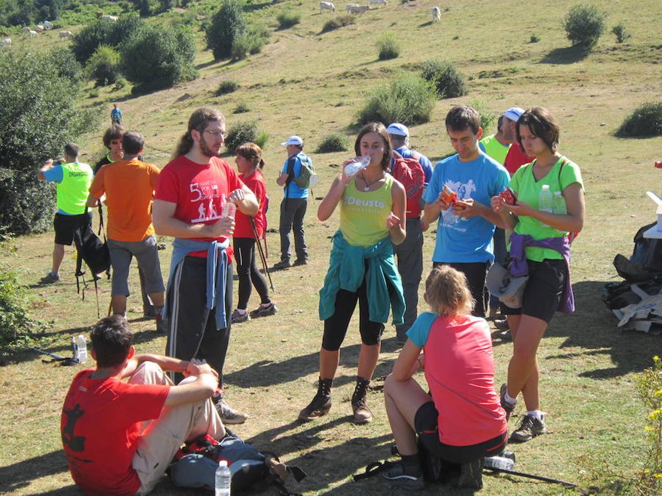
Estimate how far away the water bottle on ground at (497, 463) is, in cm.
423.4
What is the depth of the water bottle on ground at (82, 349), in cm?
680.1
